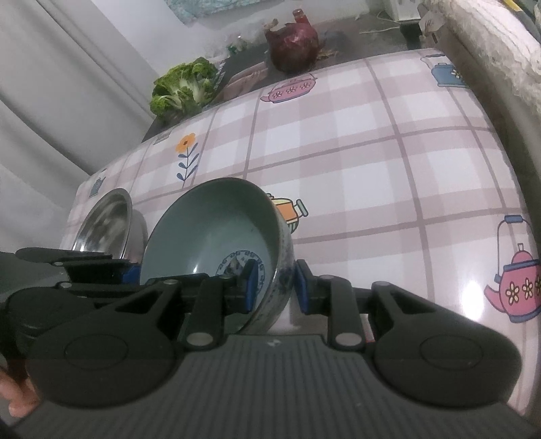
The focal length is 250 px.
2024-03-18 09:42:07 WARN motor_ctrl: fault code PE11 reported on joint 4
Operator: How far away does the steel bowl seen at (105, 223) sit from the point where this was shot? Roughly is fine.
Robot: About 297 mm from the camera.
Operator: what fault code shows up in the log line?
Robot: the fault code is PE11.
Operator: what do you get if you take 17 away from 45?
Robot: 28
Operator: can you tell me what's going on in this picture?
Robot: a black gripper is reaching toward a bowl lying on its side on a checked, patterned surface, with some leafy greens in the background.
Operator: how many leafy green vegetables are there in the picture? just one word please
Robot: one
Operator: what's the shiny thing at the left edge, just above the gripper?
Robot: a metal bowl
